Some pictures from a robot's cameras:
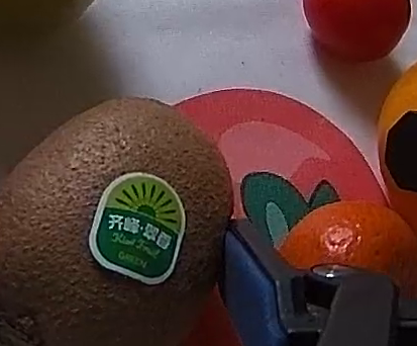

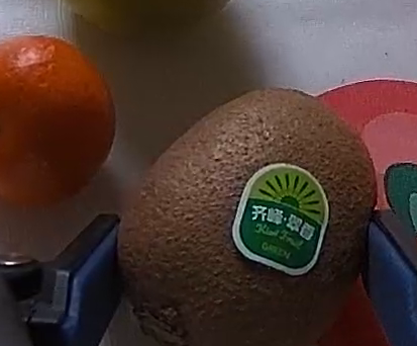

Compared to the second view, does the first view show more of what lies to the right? yes
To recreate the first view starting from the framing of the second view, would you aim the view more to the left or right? right
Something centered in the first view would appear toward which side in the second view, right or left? right
